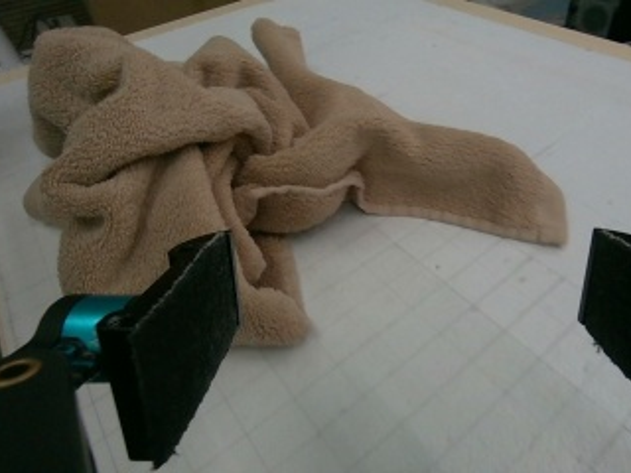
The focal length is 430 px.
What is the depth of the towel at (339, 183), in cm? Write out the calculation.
Physical size ≈ 25.6 cm
Edges: (34, 183), (551, 183)
Size in the image = 551 - 34 = 517 px
Depth = focal length * physical size / size in the image = 430 * 25.6 / 517 = 21.3 cm
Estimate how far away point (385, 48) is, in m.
0.443
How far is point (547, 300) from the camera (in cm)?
21.4
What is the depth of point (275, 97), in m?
0.292
